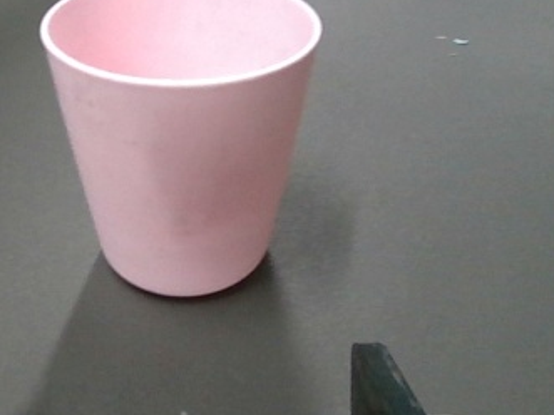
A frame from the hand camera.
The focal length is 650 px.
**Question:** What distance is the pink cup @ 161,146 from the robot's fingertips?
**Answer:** The gap is 0.062m.

